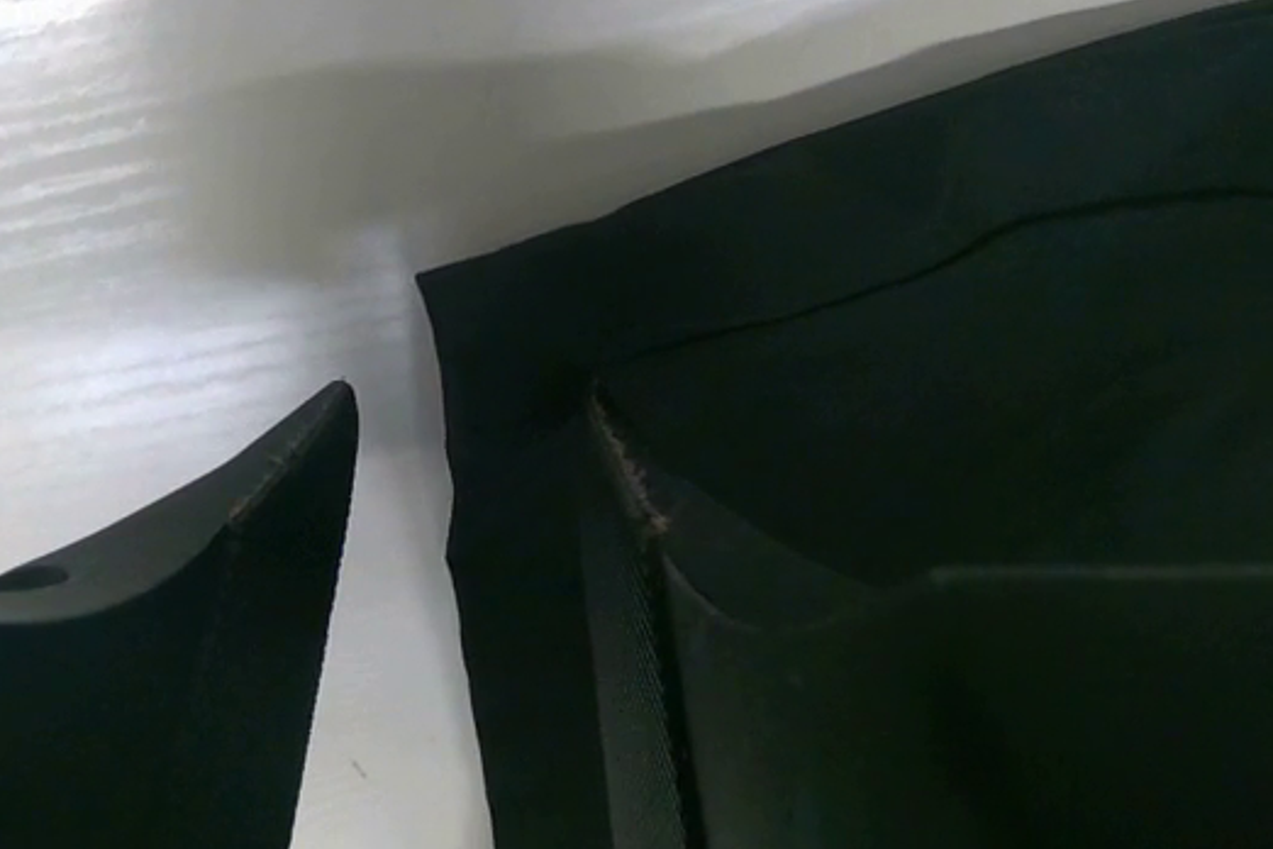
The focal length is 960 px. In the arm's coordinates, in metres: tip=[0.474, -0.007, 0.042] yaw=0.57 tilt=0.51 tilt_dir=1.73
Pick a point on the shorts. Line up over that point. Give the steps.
Shorts: at (891, 357)
Going straight down, the gripper lands at: (439, 336)
Gap right in the image ~ 0.086 m
Gap up in the image ~ -0.010 m
Image right, in the arm's axes = (cos(yaw), sin(yaw)) = (cos(0.57), sin(0.57)) = (0.842, 0.540)
Image up, in the arm's axes = (-sin(yaw), cos(yaw)) = (-0.540, 0.842)
Move = gap right * image right + gap up * image up = 0.086 * (0.842, 0.540) + (-0.010) * (-0.540, 0.842) = (0.078, 0.038) m
Target = tip + move = (0.474, -0.007) + (0.078, 0.038) = (0.552, 0.031) m
Distance to move = sqrt(0.078**2 + 0.038**2) = 0.087 m
Lined up to begin with (within 0.02 m)? 0.087 >= 0.02, so no
